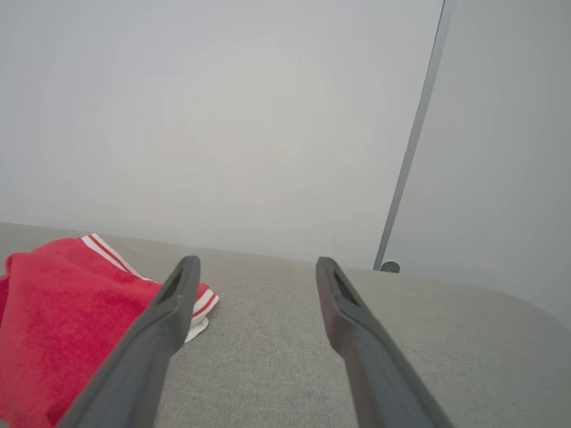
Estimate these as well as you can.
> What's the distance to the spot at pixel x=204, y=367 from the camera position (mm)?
It's roughly 246 millimetres from the lens.
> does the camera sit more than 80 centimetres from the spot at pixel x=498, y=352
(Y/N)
N
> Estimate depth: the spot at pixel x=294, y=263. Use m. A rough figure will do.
It's about 0.45 metres away.
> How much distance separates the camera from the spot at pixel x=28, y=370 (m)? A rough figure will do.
Estimated at 0.16 metres.
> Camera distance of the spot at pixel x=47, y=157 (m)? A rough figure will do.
About 0.64 metres from the camera.
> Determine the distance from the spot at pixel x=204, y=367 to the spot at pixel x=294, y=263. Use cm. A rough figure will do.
Approximately 23 centimetres.
